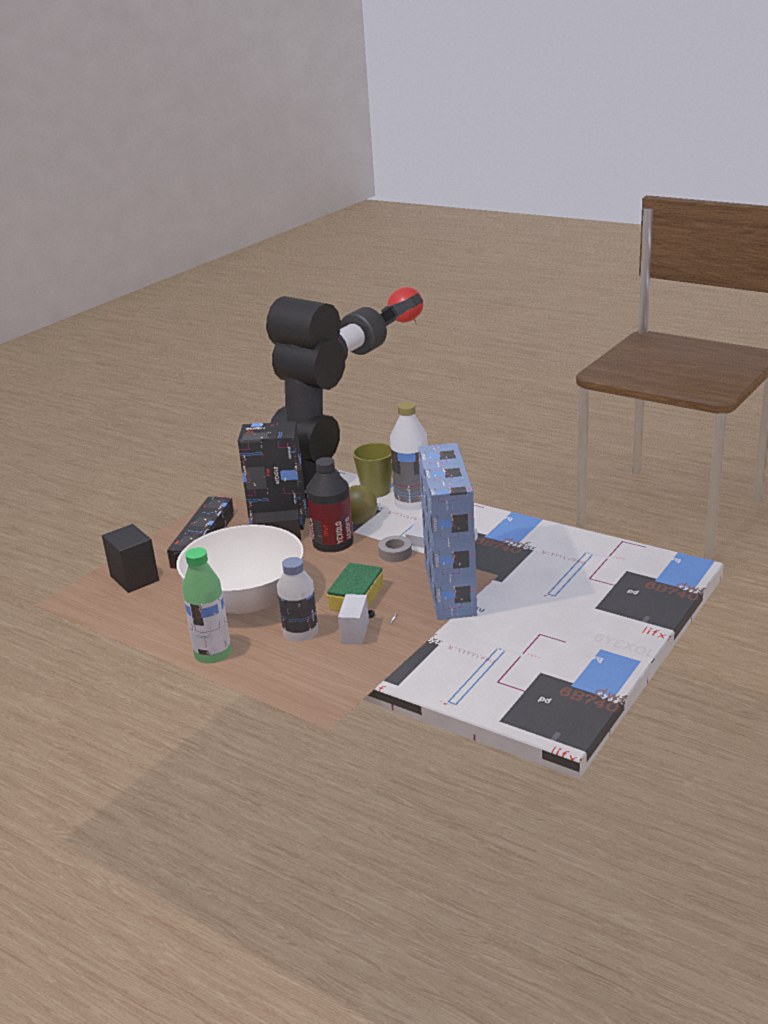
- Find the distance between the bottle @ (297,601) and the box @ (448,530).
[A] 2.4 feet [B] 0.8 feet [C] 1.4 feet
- [B]
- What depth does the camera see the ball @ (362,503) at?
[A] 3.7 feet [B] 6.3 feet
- [B]
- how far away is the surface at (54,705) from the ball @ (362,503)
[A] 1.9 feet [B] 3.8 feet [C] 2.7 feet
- [B]
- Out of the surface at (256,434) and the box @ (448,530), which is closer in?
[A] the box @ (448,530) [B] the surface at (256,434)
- [A]
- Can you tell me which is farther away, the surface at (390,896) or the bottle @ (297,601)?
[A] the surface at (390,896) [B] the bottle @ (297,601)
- [A]
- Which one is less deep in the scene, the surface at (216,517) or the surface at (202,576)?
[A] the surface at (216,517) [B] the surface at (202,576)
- [B]
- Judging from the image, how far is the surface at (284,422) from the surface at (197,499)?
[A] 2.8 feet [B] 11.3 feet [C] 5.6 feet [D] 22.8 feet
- [C]
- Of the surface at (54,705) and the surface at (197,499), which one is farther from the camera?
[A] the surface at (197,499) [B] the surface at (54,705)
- [A]
